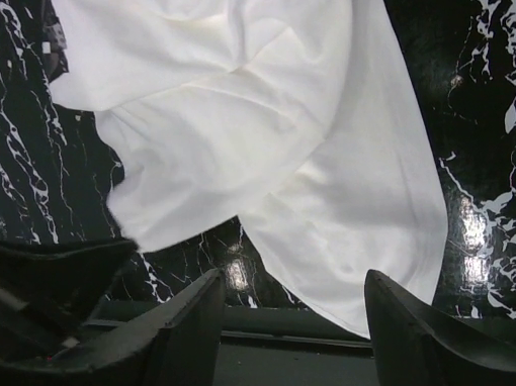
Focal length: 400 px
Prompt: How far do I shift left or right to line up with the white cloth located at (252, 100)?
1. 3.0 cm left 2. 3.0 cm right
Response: 1.

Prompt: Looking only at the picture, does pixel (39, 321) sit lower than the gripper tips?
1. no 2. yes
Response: 2.

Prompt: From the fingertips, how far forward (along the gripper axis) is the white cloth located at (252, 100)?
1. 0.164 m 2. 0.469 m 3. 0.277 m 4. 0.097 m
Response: 1.

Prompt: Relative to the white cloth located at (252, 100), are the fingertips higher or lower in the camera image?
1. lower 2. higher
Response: 1.

